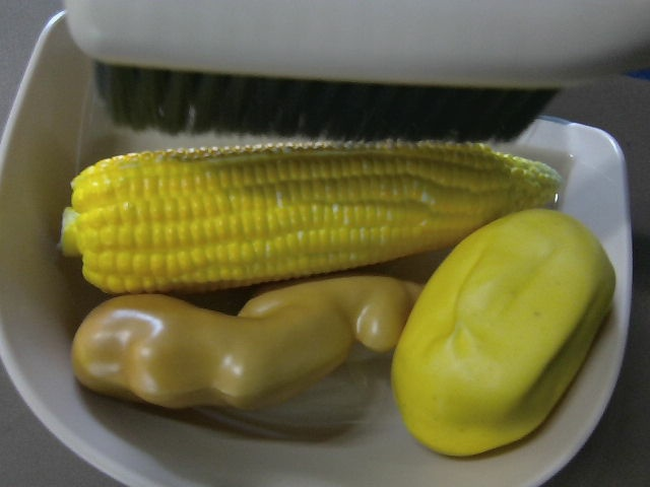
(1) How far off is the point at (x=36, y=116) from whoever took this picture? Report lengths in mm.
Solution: The depth is 191 mm.
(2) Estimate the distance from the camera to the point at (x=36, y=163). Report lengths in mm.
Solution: Looks like 186 mm.
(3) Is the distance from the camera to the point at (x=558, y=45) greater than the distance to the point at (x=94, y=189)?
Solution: No.
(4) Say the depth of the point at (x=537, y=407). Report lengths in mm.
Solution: Roughly 150 mm from the viewpoint.
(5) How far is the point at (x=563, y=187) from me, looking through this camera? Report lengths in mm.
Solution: 221 mm.
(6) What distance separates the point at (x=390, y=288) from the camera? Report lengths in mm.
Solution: Looks like 172 mm.
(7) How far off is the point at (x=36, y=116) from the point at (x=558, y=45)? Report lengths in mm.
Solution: Around 191 mm.
